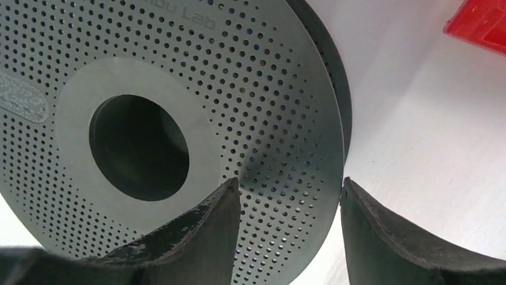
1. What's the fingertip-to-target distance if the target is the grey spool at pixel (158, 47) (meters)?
0.083
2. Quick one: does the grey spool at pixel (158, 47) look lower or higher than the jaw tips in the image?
higher
